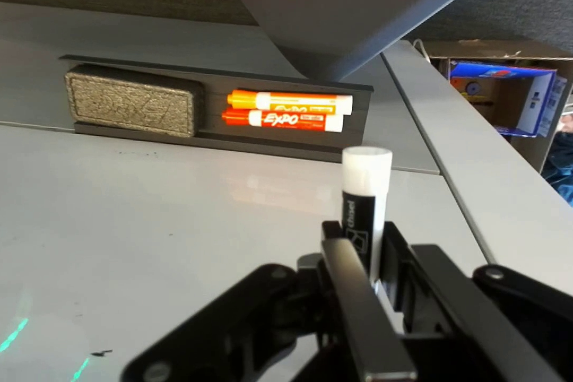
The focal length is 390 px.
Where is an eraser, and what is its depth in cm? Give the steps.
Location: (131, 101)
Endpoints: (66, 90), (203, 110)
Size in pixels = sqrt((203 - 66)^2 + (110 - 90)^2) = 138 px
Physical size ≈ 13.4 cm
Distance from the camera = focal length * physical size / size in pixels = 390 * 13.4 / 138 = 37.9 cm
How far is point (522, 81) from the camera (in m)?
1.06
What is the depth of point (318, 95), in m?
0.38
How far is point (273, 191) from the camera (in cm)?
34.7
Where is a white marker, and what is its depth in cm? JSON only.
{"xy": [366, 170], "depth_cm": 14.0}
